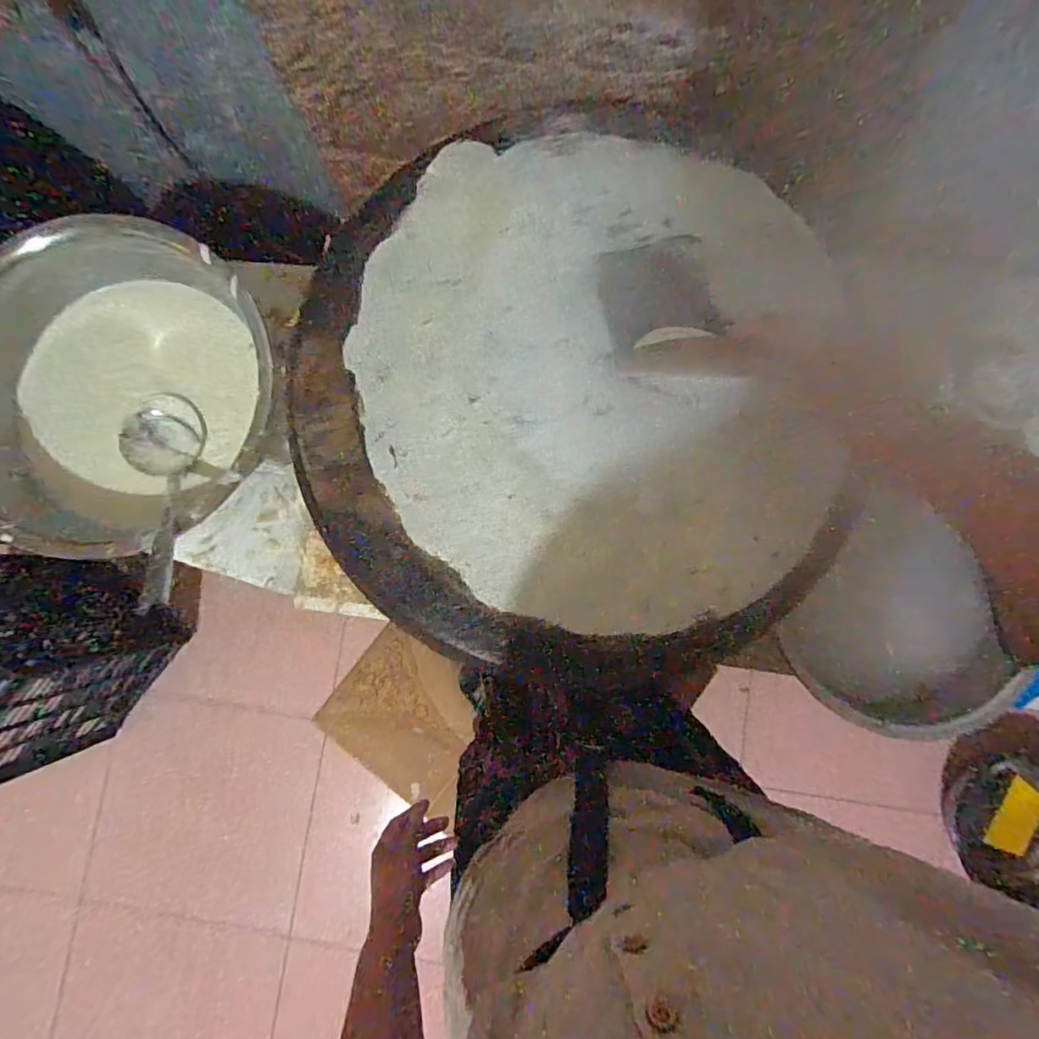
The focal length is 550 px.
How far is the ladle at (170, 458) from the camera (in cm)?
74.5
